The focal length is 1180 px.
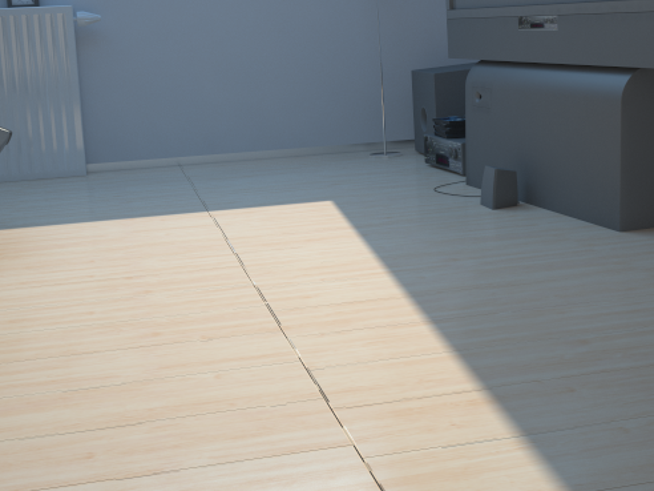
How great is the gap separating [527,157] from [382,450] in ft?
7.77

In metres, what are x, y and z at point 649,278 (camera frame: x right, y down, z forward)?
(0.80, 0.08, 2.90)

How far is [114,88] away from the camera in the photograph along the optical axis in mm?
5732

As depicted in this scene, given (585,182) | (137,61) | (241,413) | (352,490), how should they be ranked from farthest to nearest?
(137,61) → (585,182) → (241,413) → (352,490)

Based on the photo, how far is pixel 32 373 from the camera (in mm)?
2458

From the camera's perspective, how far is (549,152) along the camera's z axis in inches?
154

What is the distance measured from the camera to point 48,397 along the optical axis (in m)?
2.29

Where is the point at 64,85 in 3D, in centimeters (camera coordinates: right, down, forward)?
(-122, -75, 557)

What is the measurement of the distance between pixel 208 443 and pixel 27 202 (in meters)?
3.11

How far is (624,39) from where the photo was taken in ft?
11.2

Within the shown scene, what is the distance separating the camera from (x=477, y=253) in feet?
10.9

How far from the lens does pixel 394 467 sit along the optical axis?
1816mm

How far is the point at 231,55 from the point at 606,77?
2651 millimetres

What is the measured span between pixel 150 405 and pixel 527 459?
739mm

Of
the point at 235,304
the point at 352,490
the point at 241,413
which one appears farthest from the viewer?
the point at 235,304

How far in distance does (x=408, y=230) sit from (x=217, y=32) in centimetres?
240

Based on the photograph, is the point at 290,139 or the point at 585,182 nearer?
the point at 585,182

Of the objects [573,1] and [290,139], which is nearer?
[573,1]

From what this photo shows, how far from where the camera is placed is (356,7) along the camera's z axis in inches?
232

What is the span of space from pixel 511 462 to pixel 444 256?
1.55m

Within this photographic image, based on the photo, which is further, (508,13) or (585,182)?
(508,13)

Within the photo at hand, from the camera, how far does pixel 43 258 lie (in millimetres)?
3667

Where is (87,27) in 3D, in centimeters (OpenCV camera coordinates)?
(-114, -104, 566)
